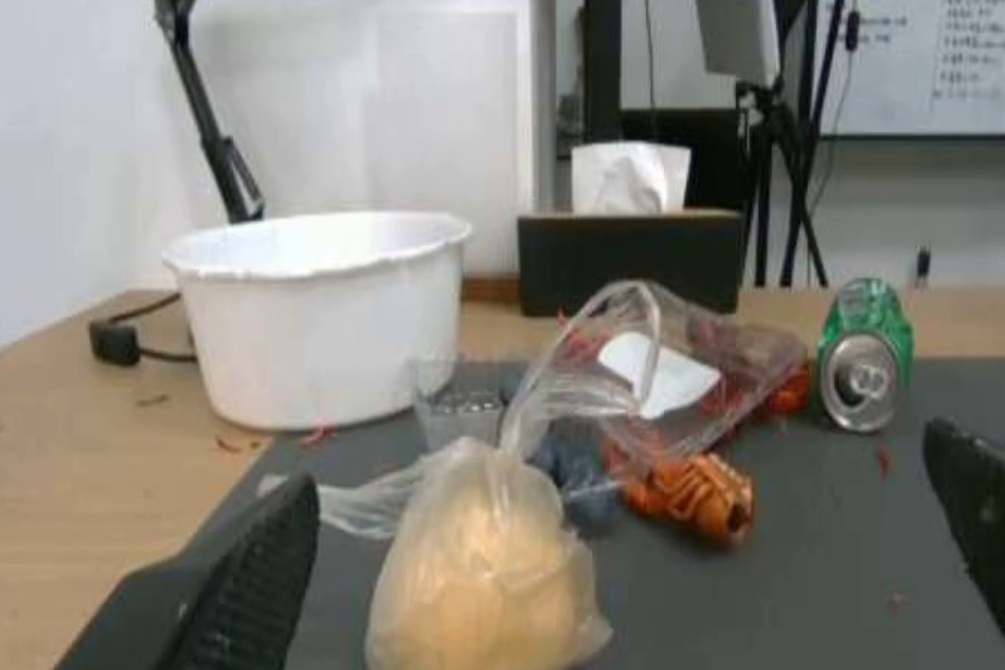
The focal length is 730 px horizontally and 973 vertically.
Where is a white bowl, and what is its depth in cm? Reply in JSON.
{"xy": [314, 308], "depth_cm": 47.4}
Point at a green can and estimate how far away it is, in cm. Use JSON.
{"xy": [868, 343], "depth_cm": 48.4}
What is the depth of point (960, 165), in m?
2.684
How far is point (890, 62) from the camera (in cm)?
239.1
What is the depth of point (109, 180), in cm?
85.1
